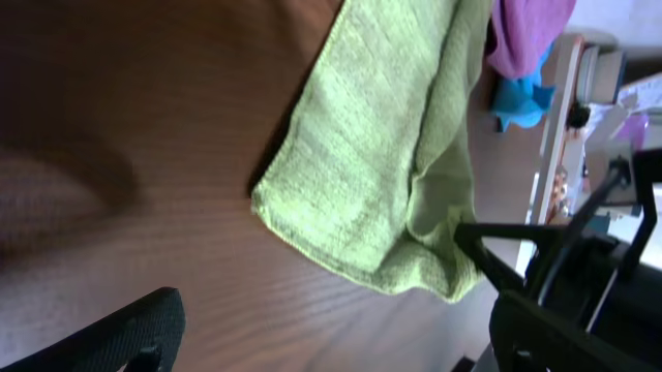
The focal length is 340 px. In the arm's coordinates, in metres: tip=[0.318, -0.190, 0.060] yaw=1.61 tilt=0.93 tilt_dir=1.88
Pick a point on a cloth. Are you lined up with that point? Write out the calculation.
Cloth: at (364, 189)
Spot straight below the gripper: (192, 241)
Gap right in the image: about 0.117 m
Gap up in the image: about 0.000 m
Image right, in the arm's axes = (cos(yaw), sin(yaw)) = (cos(1.61), sin(1.61)) = (-0.039, 0.999)
Image up, in the arm's axes = (-sin(yaw), cos(yaw)) = (-0.999, -0.039)
Move = gap right * image right + gap up * image up = 0.117 * (-0.039, 0.999) + 0.000 * (-0.999, -0.039) = (-0.005, 0.117) m
Goal = tip + move = (0.318, -0.190) + (-0.005, 0.117) = (0.313, -0.073) m
Distance to move = sqrt((-0.005)^2 + 0.117^2) = 0.117 m
Lined up (within 0.02 m)? 0.117 >= 0.02, so no
